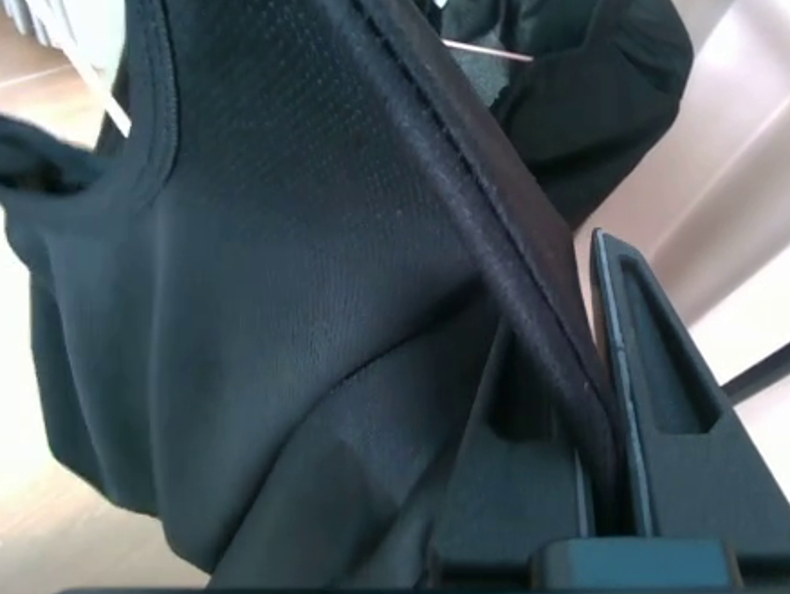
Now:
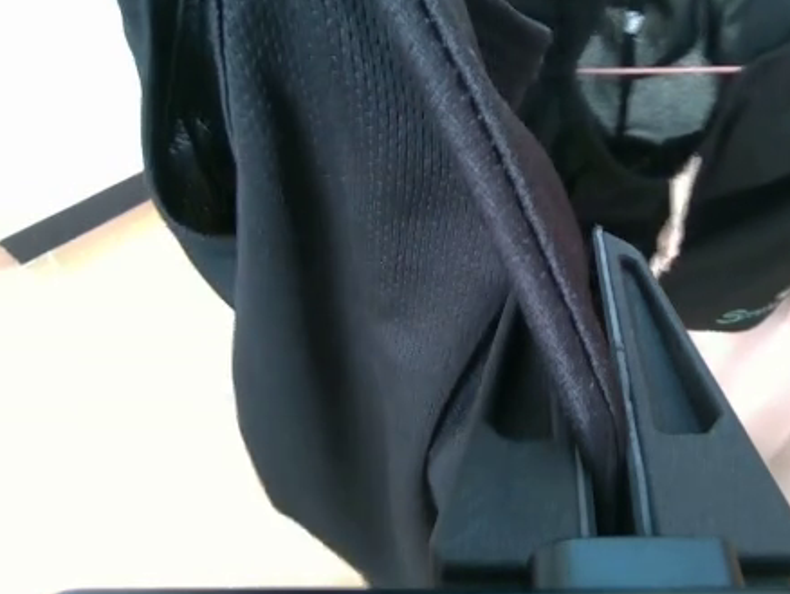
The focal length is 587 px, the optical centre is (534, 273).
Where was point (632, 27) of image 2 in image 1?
[440, 0]
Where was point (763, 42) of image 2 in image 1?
[550, 41]
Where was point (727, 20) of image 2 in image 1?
[523, 15]
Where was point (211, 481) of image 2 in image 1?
out of view
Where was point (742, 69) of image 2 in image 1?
[532, 60]
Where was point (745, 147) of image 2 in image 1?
[527, 127]
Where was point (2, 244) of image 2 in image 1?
out of view
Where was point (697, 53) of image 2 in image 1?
[494, 35]
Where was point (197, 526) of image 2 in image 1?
out of view
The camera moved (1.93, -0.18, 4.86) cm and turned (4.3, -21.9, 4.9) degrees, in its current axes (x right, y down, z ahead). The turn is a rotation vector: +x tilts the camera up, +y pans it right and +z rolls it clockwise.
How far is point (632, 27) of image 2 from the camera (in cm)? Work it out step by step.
Match in image 1: (440, 0)
Lens distortion: small
With the camera's turn undone = (440, 0) rotated by (-4.3, 21.9, -4.9) degrees = (646, 50)
Disparity in y = 50 - 27 = 23 px
Pixels from centre = 50 - 273 = -223 px
Depth = (focal length · move down - pixels from centre · move ahead) / disparity = (587 · (-0.18) - (-223) · 4.86) / 23 = (-105.66 - (-1083.78)) / 23 = 978.12 / 23 = 42.5 cm
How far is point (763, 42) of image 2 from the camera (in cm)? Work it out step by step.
Match in image 1: (550, 41)
Lens distortion: small
With the camera's turn undone = (550, 41) rotated by (-4.3, 21.9, -4.9) degrees = (765, 64)
Disparity in y = 64 - 42 = 22 px
Pixels from centre = 64 - 273 = -209 px
Depth = (focal length · move down - pixels from centre · move ahead) / disparity = (587 · (-0.18) - (-209) · 4.86) / 22 = (-105.66 - (-1015.74)) / 22 = 910.08 / 22 = 41.4 cm
